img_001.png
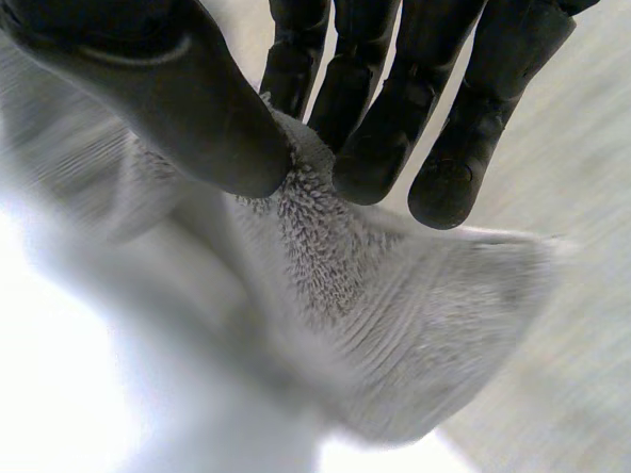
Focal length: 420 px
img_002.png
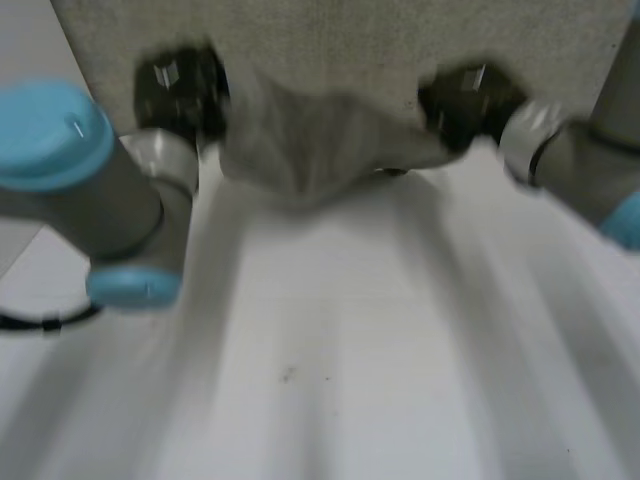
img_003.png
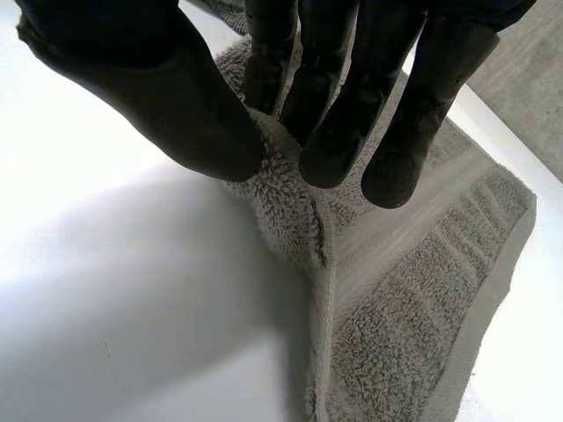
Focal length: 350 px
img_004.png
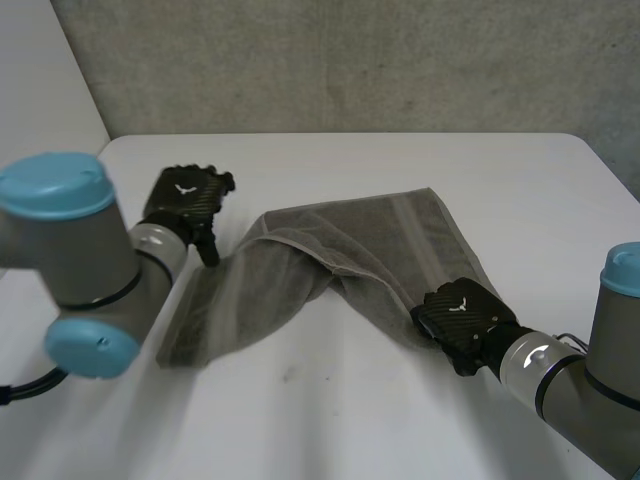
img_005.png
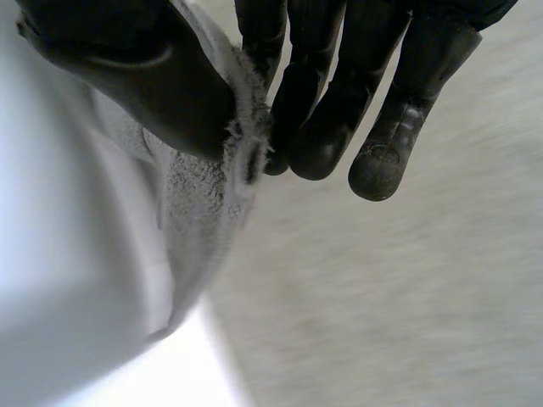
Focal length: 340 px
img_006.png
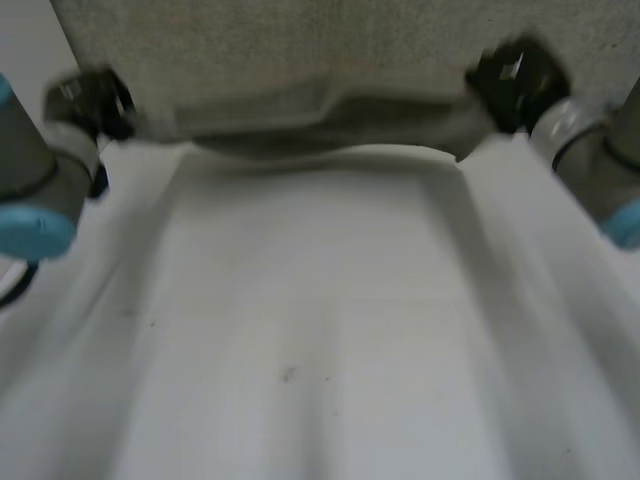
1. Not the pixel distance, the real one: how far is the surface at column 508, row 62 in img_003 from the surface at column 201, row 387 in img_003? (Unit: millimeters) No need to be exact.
706
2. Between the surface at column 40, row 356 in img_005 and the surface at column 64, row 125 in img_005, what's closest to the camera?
surface at column 40, row 356 in img_005
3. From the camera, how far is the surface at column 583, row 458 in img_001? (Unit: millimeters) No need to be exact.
494
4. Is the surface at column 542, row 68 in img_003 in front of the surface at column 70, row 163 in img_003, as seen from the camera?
no
